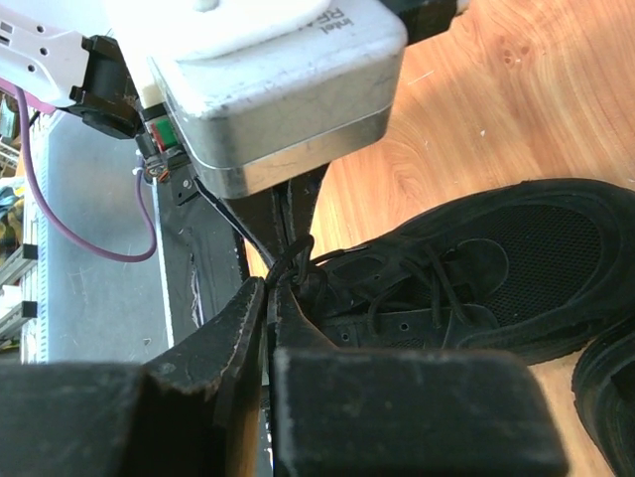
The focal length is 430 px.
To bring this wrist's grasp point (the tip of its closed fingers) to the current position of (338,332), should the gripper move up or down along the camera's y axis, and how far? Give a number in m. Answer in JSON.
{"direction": "down", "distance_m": 0.032}

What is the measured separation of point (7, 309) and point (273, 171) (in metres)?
0.911

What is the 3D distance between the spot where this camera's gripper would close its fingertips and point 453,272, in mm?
113

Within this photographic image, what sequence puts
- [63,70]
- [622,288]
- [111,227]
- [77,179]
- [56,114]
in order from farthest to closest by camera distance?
[56,114] > [77,179] > [111,227] > [63,70] > [622,288]

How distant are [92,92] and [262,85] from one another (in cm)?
39.4

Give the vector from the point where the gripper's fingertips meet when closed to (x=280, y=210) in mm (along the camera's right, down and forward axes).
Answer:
(2, -29, 24)

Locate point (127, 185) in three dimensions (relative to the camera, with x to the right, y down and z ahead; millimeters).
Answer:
(-271, -76, 585)

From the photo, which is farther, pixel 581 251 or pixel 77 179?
pixel 77 179

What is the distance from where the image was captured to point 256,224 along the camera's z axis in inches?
6.69

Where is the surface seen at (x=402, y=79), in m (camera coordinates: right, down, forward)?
(0.067, -0.126, 0.343)

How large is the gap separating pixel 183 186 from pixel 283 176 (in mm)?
430

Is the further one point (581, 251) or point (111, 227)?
point (111, 227)

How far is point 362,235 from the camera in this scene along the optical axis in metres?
0.343

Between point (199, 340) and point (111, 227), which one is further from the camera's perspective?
point (111, 227)

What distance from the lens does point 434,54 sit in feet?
1.082

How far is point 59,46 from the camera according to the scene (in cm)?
35.6

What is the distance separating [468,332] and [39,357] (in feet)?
2.411

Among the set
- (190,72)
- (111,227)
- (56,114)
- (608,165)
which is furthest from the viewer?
(56,114)

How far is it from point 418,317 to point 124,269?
457 mm

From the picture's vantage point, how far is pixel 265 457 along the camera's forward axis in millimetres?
366

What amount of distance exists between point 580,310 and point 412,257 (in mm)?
79

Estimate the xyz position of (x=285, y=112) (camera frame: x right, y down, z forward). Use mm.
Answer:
(-6, -22, 74)

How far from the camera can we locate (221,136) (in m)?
0.074

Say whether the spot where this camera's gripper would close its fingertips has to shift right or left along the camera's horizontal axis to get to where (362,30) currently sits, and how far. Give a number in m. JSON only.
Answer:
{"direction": "right", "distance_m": 0.025}

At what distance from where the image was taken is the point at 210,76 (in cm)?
7.0

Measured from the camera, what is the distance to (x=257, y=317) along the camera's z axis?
11.3 cm

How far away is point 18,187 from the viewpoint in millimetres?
1095
